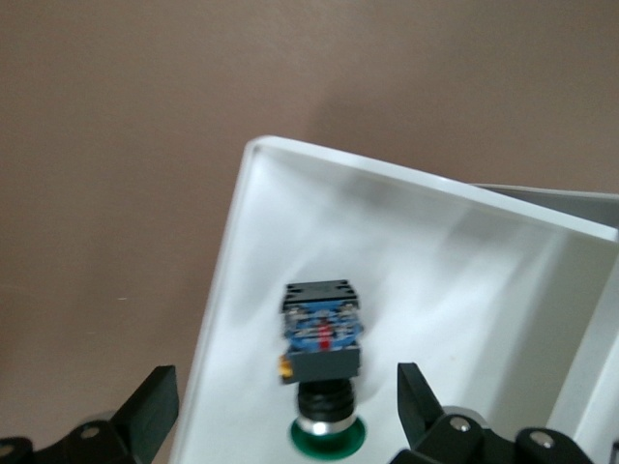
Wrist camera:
Quick one: depth of the spot at pixel (x=409, y=36) (mm)? Digits only. 245
farther from camera: the button at (x=323, y=362) or the spot at pixel (x=215, y=409)? spot at pixel (x=215, y=409)
Say the depth of the spot at pixel (x=9, y=312). Measure in mm. Digits only. 255
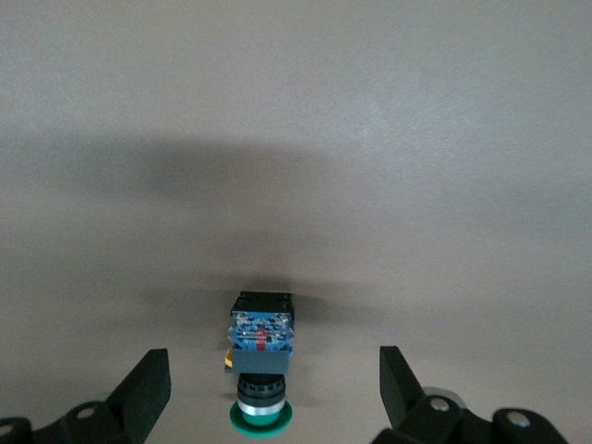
Quick one: depth of the button at (x=261, y=365) (mm)? Digits only. 198
Say the depth of the spot at pixel (x=167, y=158). Measure in mm. Digits only. 201
